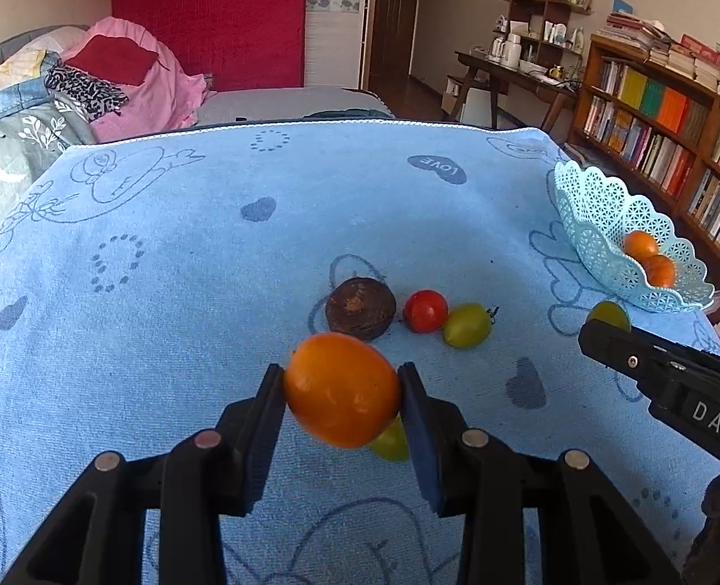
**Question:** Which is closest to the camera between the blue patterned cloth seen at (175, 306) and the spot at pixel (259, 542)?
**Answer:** the spot at pixel (259, 542)

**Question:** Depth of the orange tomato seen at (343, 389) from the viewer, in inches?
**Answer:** approx. 4.0 in

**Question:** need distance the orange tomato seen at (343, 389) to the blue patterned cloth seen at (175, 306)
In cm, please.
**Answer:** approx. 15.6 cm

